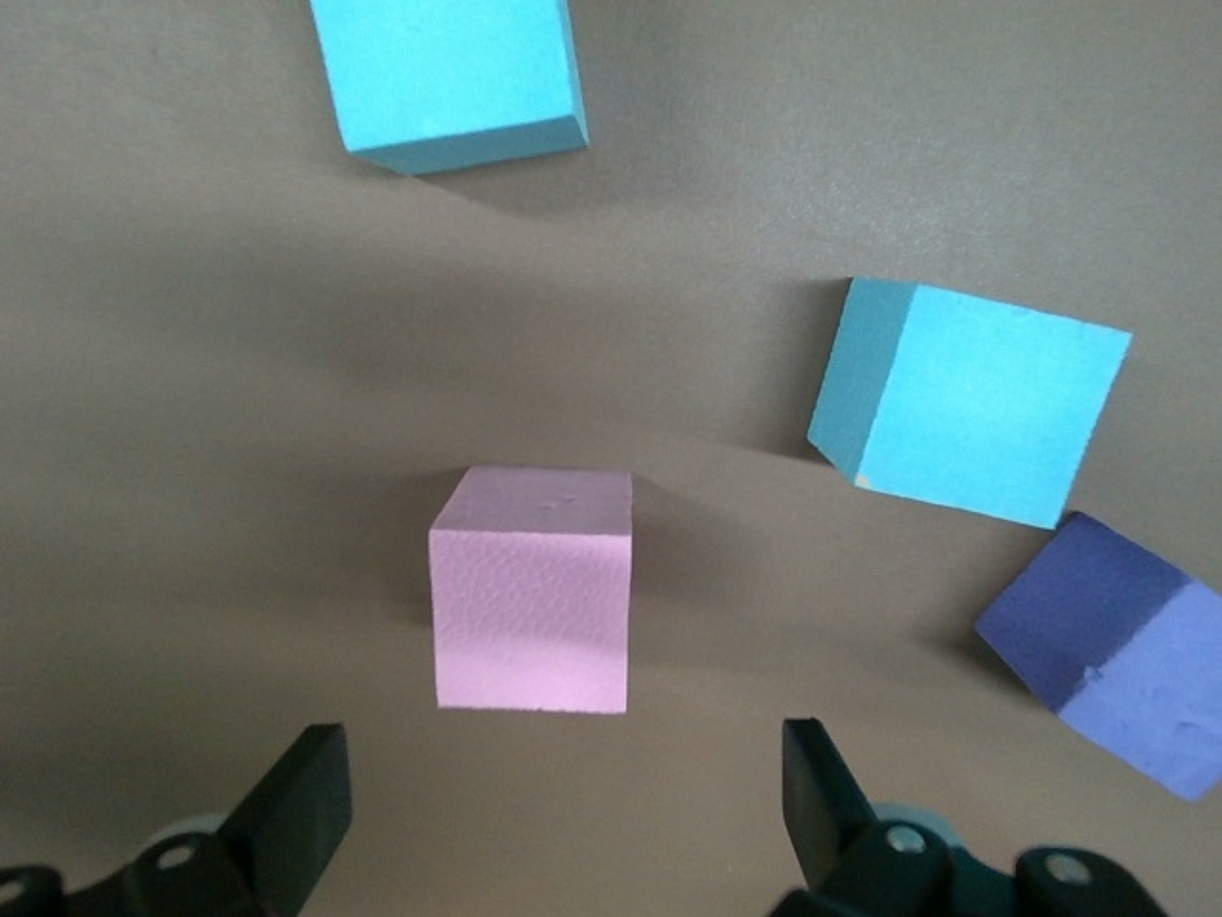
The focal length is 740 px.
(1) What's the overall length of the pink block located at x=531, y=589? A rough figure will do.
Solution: 81 mm
